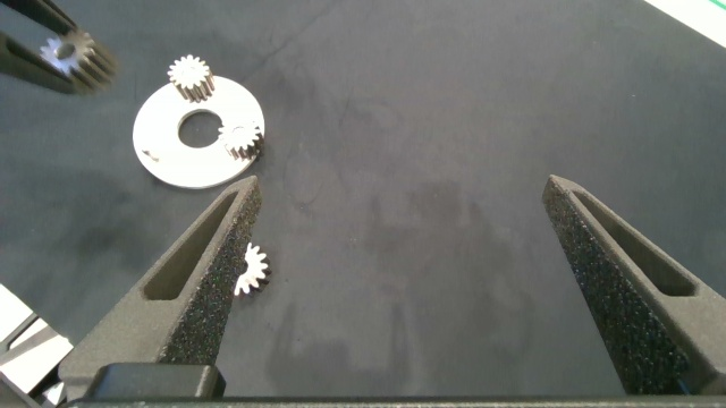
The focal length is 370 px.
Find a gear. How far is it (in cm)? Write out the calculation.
Position in the image: (252, 270)
Edges: (247, 294), (260, 251)
Size in pixels = sqrt((260 - 247)^2 + (294 - 251)^2) = 45 px
Real size: about 4.1 cm
Depth = focal length * real size / size in pixels = 370 * 4.1 / 45 = 33.7 cm
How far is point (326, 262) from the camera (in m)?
0.380
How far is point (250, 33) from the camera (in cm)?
46.2
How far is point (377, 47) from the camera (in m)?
0.473
